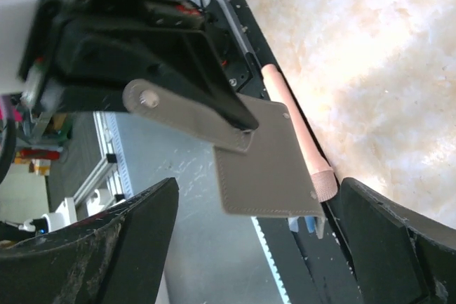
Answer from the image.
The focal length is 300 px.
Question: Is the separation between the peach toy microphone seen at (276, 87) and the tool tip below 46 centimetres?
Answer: yep

